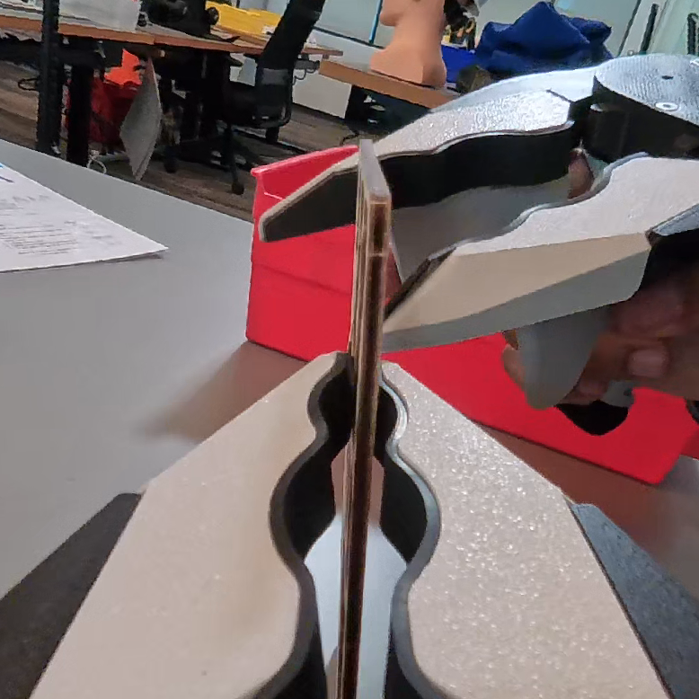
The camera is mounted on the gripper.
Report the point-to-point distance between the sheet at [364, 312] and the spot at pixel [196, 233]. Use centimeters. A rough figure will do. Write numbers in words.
fifty-five centimetres
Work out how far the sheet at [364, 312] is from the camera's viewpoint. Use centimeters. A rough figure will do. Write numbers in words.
eleven centimetres
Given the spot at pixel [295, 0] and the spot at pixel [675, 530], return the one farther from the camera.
the spot at pixel [295, 0]
